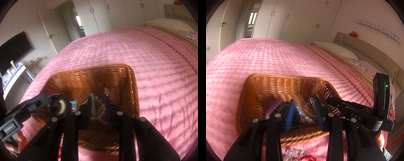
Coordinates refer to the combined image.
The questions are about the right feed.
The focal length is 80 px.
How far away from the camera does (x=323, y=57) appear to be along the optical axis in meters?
0.883

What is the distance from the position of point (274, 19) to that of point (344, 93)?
1960 mm

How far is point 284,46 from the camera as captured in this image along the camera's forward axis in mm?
764

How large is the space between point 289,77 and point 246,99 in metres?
0.149

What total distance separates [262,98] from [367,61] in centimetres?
145.3

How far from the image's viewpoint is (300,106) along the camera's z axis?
22.6cm

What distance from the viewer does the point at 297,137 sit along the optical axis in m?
0.106

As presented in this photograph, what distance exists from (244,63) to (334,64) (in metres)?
0.796

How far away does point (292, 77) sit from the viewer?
0.246m

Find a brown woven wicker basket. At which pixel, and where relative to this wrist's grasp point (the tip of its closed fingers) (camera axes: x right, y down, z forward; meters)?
[285, 82], offset (-0.062, -0.035, 0.109)

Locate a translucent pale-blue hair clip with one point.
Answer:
(301, 113)

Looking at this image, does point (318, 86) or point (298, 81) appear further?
point (318, 86)

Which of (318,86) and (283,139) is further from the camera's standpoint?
(318,86)

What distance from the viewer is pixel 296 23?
4.890ft

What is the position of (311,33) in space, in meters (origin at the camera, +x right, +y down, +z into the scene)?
(0.176, -1.361, 1.816)

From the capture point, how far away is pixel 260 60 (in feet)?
1.231

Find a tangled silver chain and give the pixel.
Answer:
(309, 111)

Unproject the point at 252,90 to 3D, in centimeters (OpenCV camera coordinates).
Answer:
(-14.7, 2.3, 17.5)

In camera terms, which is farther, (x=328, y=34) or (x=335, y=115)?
(x=328, y=34)

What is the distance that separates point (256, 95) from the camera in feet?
0.638

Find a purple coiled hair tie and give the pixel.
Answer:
(274, 107)
